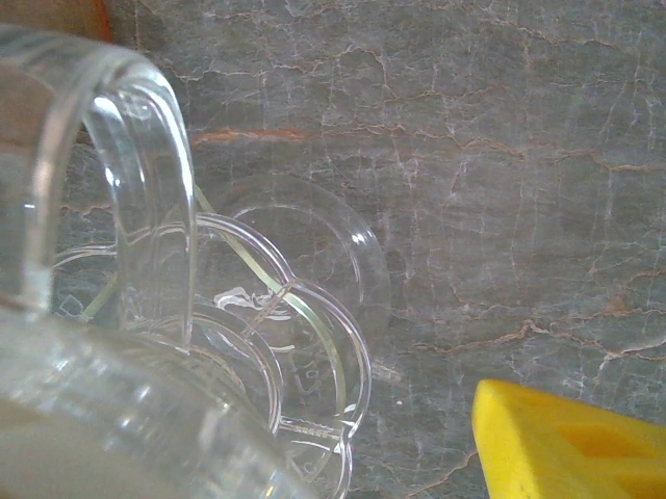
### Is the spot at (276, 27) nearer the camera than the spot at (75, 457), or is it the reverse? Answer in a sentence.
Between the spot at (276, 27) and the spot at (75, 457), the one more in the foreground is the spot at (75, 457).

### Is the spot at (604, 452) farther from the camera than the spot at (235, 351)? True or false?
false

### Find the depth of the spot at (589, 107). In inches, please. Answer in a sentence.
The estimated depth of the spot at (589, 107) from the camera is 7.7 in.

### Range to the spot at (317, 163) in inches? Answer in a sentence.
From the viewpoint of this photo, the spot at (317, 163) is 8.0 in away.

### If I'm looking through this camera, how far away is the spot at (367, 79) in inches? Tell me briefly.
The scene depth at the spot at (367, 79) is 7.8 in.

